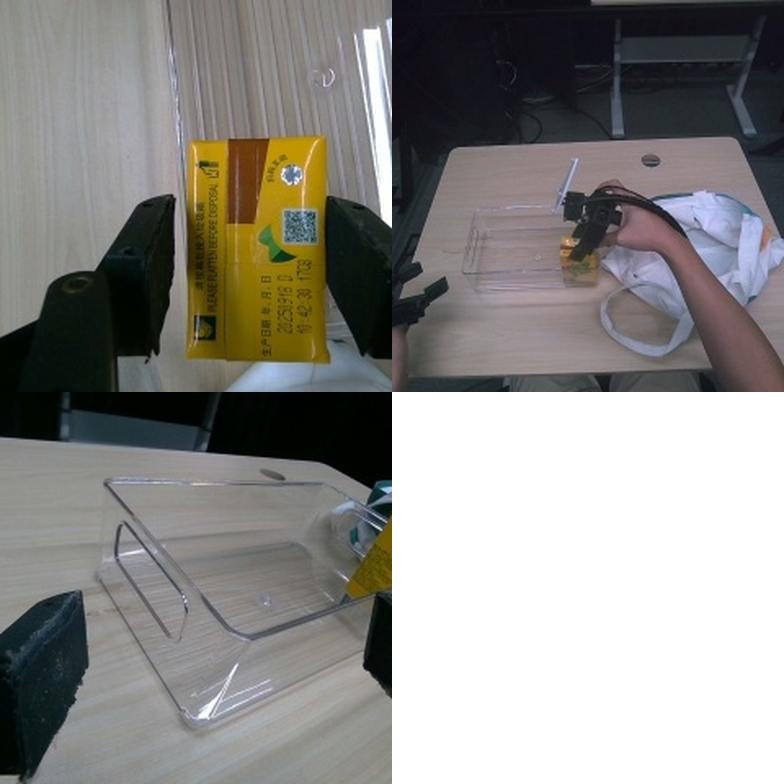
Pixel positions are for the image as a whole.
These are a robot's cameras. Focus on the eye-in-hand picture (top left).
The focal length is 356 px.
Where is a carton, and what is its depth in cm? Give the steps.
Location: (258, 245)
Endpoints: (257, 140), (257, 361)
Apparent size = 361 - 140 = 221 px
Actual size ≈ 5.3 cm
Distance = focal length × actual size / apparent size = 356 × 5.3 / 221 = 8.5 cm
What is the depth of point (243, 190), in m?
0.087
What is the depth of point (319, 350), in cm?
8.2
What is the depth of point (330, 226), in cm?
8.8
